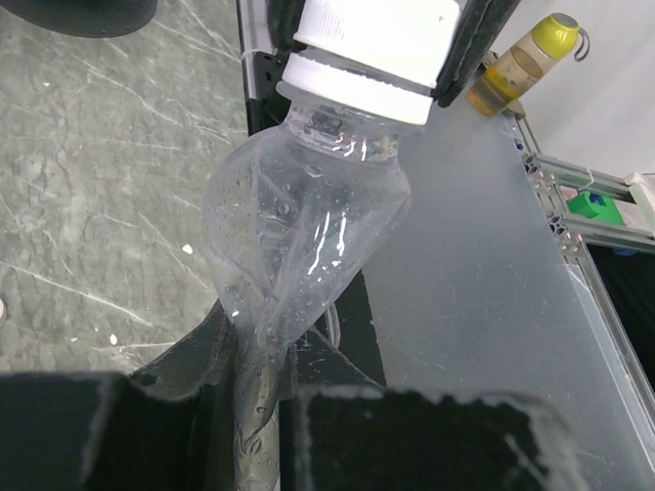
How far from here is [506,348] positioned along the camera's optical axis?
55.6 cm

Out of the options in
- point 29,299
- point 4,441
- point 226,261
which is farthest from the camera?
point 29,299

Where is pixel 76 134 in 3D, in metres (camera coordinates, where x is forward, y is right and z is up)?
(0.401, -0.241, 0.107)

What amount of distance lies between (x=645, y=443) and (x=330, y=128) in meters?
0.720

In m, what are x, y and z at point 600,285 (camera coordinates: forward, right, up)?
(0.732, 0.426, -0.064)

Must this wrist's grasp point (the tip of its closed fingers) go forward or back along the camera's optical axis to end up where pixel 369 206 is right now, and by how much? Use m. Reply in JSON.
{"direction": "back", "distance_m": 0.063}

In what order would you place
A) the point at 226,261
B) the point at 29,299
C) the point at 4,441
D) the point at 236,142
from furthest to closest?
1. the point at 236,142
2. the point at 29,299
3. the point at 226,261
4. the point at 4,441

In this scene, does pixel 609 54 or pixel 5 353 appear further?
pixel 609 54

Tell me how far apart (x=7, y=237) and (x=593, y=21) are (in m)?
1.595

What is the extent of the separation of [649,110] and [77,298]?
176.6 centimetres

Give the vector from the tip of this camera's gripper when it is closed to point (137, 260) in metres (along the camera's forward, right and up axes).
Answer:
(0.229, -0.148, 0.005)

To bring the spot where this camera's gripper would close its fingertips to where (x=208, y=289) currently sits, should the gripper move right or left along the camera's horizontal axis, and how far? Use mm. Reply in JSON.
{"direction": "left", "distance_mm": 90}

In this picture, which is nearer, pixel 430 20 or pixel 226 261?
pixel 430 20

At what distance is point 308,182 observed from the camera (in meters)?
0.087

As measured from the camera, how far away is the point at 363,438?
3.2 cm

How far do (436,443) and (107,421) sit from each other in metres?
0.024

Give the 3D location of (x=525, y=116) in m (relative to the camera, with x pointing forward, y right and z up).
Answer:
(0.899, 0.383, 0.252)

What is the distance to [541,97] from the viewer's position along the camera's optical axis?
157.0cm

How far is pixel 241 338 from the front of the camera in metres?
0.100

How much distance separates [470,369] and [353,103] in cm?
48.5

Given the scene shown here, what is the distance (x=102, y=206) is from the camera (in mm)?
383

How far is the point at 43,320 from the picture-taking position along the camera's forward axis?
31.8cm

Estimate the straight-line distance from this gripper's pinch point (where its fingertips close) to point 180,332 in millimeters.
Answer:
251

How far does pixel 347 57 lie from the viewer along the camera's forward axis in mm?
79

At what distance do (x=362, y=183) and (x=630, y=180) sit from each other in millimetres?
1008

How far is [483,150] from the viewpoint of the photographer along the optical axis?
2.457 feet

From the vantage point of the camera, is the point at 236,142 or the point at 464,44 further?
the point at 236,142
